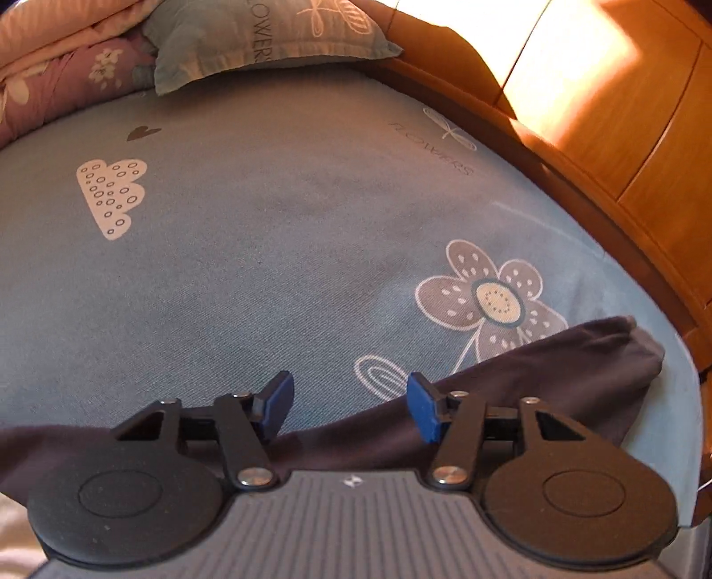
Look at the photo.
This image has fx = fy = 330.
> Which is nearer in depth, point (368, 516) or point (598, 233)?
Point (368, 516).
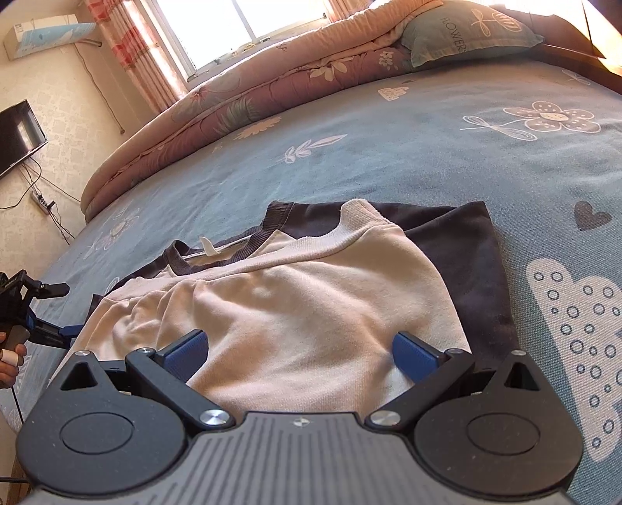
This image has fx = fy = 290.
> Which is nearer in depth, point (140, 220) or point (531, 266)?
Point (531, 266).
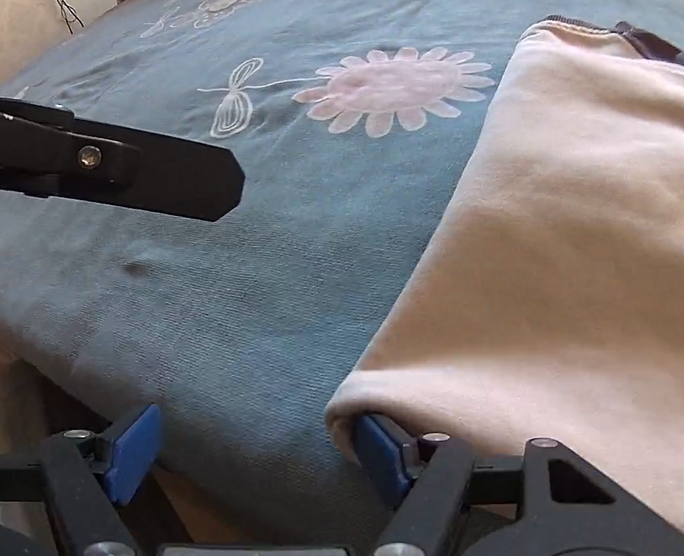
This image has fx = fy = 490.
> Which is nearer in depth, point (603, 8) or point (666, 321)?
Point (666, 321).
